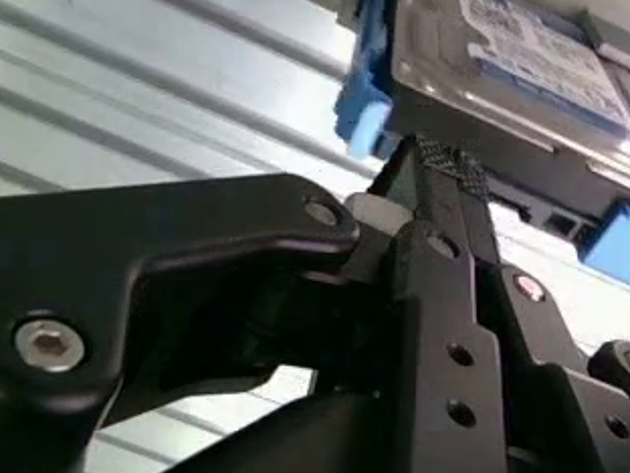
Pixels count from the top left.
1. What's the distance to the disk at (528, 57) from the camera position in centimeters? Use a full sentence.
The camera depth at the disk at (528, 57) is 25.1 cm.
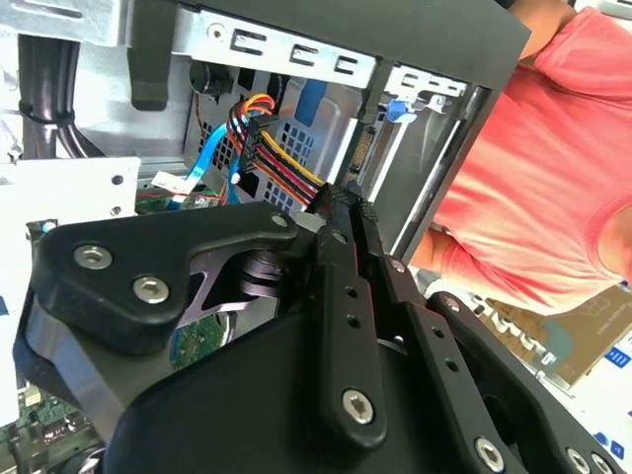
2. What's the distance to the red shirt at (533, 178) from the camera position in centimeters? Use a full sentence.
The camera depth at the red shirt at (533, 178) is 65.8 cm.
